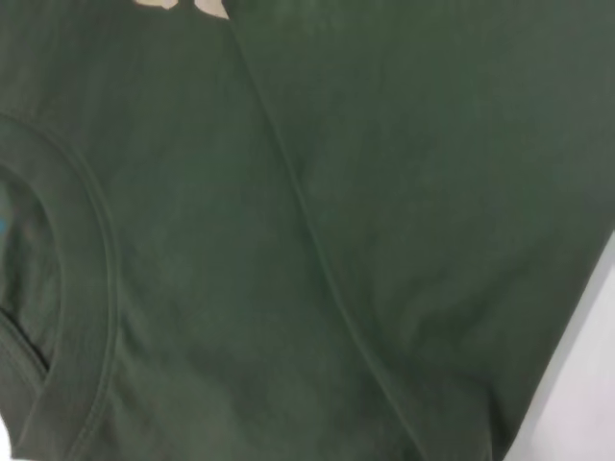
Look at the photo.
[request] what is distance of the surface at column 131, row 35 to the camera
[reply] Maybe 25.3 centimeters.
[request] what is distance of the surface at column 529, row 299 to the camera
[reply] Maybe 20.3 centimeters.
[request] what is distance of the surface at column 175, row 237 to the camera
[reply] Maybe 23.8 centimeters.
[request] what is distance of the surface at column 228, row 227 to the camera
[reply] Maybe 23.3 centimeters.
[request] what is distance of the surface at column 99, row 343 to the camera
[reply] Maybe 24.0 centimeters.
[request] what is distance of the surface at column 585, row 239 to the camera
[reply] Maybe 20.2 centimeters.
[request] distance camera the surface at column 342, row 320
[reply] Its depth is about 21.6 centimeters.
